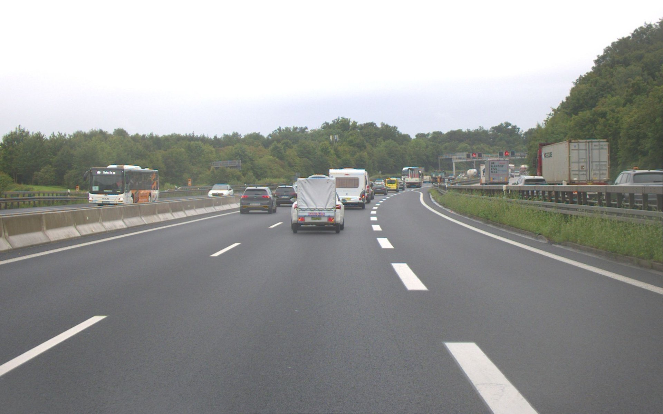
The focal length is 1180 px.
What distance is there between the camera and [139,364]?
10239 mm

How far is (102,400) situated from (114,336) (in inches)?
134

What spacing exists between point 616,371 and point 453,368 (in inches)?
54.0

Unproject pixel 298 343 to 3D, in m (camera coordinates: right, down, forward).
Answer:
(-0.30, 1.36, 11.53)

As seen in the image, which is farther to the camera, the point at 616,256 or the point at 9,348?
the point at 616,256

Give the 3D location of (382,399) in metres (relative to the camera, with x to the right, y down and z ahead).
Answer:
(0.39, 1.43, 8.64)

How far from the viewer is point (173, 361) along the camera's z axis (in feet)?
34.0

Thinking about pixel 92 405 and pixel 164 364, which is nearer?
pixel 92 405

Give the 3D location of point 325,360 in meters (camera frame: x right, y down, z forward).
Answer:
(-0.03, 1.36, 10.29)

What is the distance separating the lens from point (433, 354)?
10.9m

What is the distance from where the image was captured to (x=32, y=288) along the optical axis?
17728 millimetres

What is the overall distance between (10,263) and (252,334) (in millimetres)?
12573

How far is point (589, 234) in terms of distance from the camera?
99.4 feet

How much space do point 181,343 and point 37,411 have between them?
355 centimetres

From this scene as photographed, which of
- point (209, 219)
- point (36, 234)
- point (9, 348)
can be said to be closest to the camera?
point (9, 348)

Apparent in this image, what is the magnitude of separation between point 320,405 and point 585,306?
784 cm

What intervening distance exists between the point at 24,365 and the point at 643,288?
10.9 meters

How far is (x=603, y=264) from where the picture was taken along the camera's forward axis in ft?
77.9

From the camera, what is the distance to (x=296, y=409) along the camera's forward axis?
322 inches

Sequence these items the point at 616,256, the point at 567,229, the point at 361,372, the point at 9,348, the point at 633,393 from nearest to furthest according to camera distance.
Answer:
the point at 633,393, the point at 361,372, the point at 9,348, the point at 616,256, the point at 567,229

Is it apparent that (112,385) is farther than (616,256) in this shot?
No

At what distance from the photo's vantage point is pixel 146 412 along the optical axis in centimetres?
796

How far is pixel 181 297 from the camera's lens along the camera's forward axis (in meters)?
16.2
